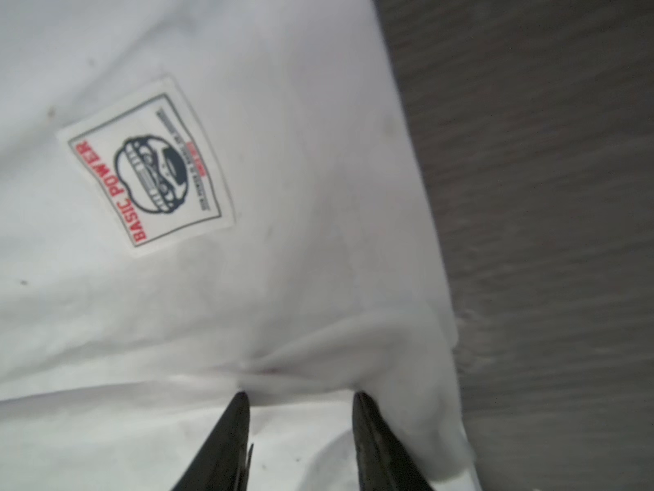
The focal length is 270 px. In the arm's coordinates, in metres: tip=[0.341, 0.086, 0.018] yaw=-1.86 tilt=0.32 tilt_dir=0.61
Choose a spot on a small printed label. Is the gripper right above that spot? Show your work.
Small printed label: pixel (142, 147)
Spot straight below the gripper: (306, 396)
Offset right in the image ≈ -0.038 m
Offset up in the image ≈ 0.077 m
Image right, in the arm's axes = (cos(yaw), sin(yaw)) = (cos(-1.86), sin(-1.86)) = (-0.285, -0.958)
Image up, in the arm's axes = (-sin(yaw), cos(yaw)) = (0.958, -0.285)
Move = offset right · image right + offset up · image up = -0.038 · (-0.285, -0.958) + 0.077 · (0.958, -0.285) = (0.085, 0.014) m
Target = tip + move = (0.341, 0.086) + (0.085, 0.014) = (0.426, 0.100) m
Distance to move = √(0.085² + 0.014²) = 0.086 m
Lined up (within 0.02 m)? 0.086 ≥ 0.02, so no
